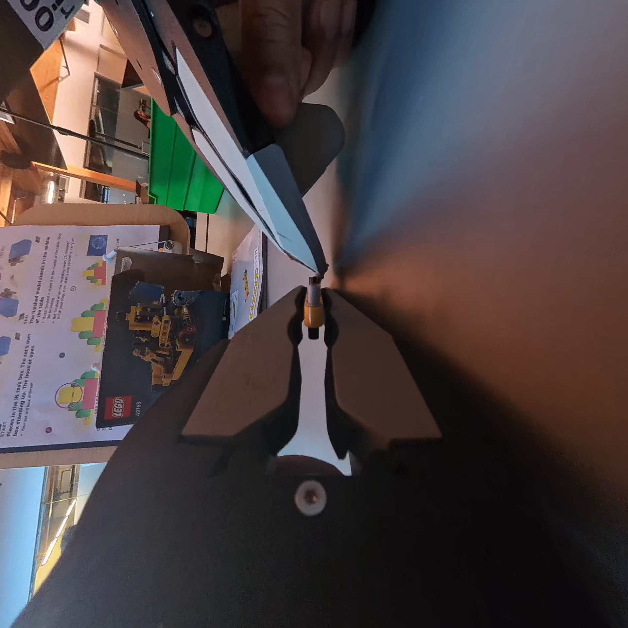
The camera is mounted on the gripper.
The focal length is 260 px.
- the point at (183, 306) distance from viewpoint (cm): 29.1
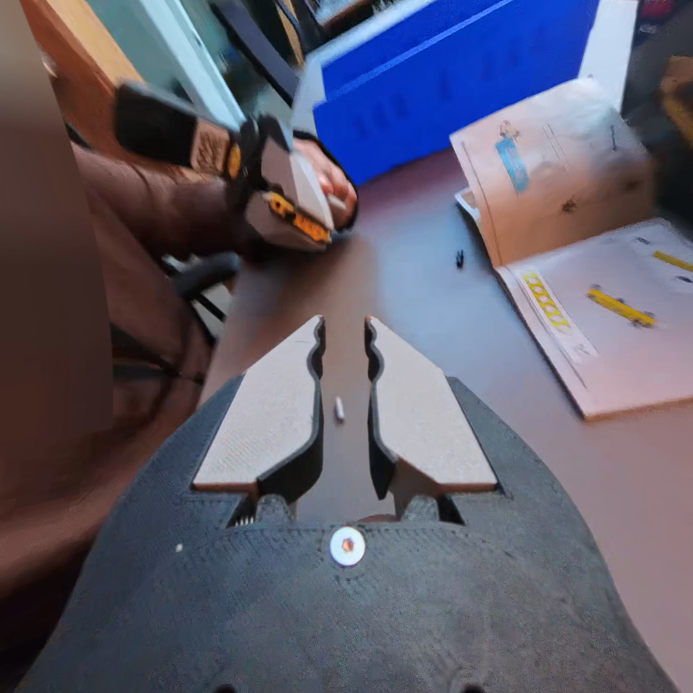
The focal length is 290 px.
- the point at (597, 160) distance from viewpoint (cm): 19.1
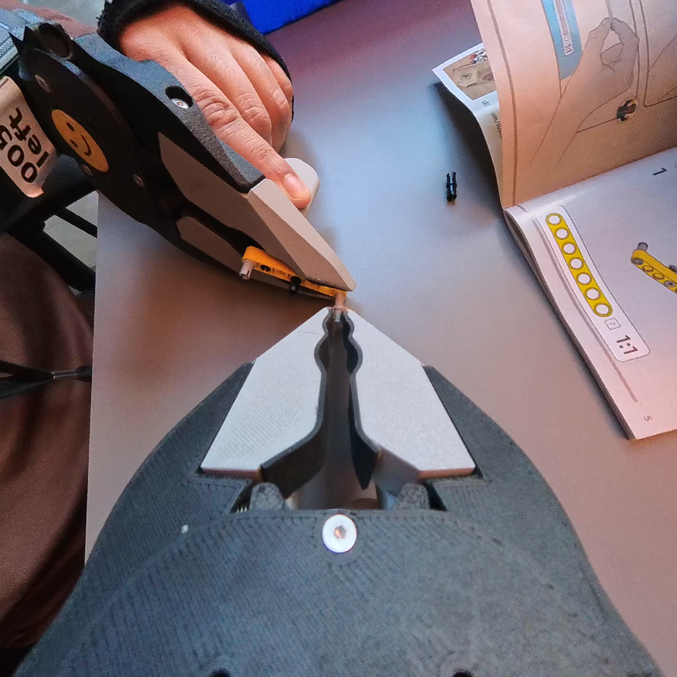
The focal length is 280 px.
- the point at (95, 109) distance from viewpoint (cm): 11.2
